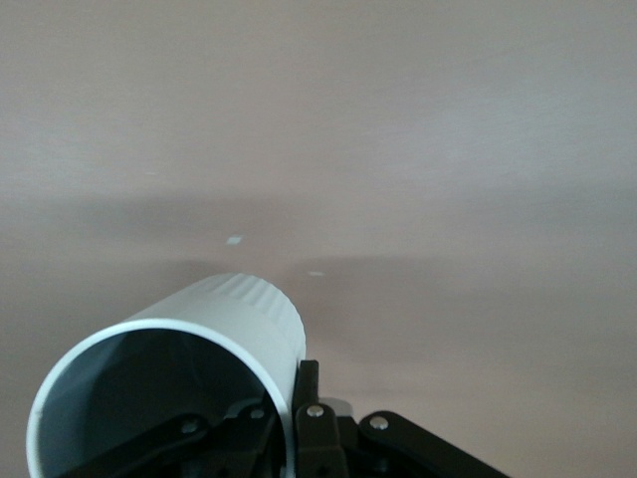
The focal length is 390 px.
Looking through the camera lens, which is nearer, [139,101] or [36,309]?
[139,101]

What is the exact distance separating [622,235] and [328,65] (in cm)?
24.0

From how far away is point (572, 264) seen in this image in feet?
0.910

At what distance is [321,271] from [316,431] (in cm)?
17.7

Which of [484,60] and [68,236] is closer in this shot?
[484,60]

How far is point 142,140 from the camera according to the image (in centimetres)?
26.7

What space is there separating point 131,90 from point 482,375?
1.076 feet

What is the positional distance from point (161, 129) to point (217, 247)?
90 millimetres

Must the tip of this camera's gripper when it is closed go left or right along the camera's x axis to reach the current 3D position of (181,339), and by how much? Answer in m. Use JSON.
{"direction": "left", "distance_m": 0.061}

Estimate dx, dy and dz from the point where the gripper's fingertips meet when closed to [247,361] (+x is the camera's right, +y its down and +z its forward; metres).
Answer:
(-0.013, -0.021, -0.042)

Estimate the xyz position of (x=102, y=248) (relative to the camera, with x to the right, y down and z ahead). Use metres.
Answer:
(-0.160, 0.006, 0.280)

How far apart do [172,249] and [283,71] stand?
0.147 m

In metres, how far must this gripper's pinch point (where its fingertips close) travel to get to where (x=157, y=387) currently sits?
0.069

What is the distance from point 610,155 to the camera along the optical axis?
26.4 centimetres

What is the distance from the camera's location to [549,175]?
26.7 cm

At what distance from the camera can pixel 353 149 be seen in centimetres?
26.6

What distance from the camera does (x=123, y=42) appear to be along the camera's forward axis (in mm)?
256

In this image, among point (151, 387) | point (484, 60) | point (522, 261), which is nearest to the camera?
point (151, 387)

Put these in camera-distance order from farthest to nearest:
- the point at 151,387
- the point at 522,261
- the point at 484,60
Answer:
the point at 522,261 > the point at 484,60 > the point at 151,387

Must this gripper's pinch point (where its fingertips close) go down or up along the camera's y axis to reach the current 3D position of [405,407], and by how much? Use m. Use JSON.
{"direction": "down", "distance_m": 0.071}

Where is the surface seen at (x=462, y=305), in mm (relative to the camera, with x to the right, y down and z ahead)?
(104, 48, 284)

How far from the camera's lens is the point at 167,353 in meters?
0.190

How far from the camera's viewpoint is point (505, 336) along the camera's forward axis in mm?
288

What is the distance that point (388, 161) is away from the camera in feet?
0.876

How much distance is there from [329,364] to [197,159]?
17.9 cm

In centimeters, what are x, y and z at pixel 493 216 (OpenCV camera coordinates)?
(12.2, -1.7, 27.2)

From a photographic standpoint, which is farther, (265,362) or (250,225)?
(250,225)
